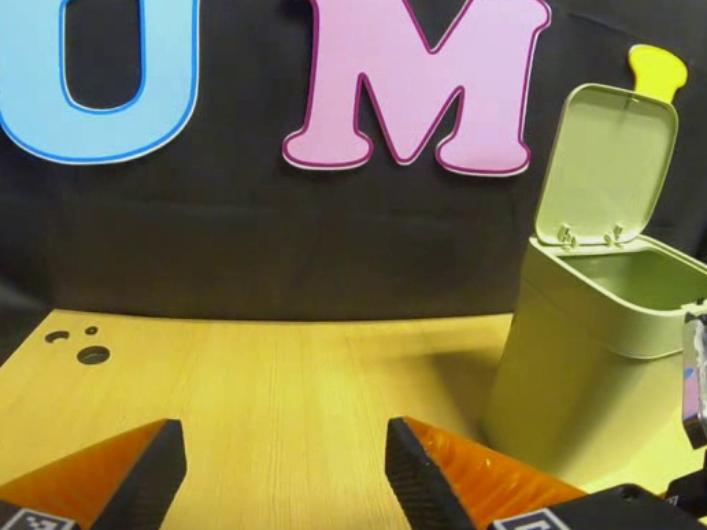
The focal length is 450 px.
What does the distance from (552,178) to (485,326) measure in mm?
426

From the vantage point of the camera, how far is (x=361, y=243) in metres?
0.633

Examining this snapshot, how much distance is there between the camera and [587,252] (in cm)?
44.6

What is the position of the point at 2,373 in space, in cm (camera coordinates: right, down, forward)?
(-50.6, 19.9, 47.9)

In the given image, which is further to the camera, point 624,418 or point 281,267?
point 281,267

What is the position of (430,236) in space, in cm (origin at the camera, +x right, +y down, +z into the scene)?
(11.6, -4.7, 64.4)

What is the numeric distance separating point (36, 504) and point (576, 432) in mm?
426

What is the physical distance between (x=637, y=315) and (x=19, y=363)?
30.07 inches

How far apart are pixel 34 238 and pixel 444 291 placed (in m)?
0.661

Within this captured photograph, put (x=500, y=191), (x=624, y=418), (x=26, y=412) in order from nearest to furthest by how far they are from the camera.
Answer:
(x=624, y=418) < (x=26, y=412) < (x=500, y=191)

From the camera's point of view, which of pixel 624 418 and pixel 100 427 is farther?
pixel 100 427

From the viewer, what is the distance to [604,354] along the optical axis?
321mm

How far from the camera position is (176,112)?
1.525ft

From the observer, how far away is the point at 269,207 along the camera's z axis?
575mm

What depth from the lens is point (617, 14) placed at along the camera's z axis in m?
0.467

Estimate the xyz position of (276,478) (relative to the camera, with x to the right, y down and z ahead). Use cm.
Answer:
(-7.4, 26.8, 42.5)

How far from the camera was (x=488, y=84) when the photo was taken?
51.4 cm

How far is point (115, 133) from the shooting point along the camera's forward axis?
0.463 meters

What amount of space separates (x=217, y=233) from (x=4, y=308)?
0.429 meters

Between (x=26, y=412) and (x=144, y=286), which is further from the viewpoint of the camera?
(x=144, y=286)

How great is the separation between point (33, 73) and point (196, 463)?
572 millimetres

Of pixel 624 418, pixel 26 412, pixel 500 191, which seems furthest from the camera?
pixel 500 191

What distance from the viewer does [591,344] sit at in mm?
338
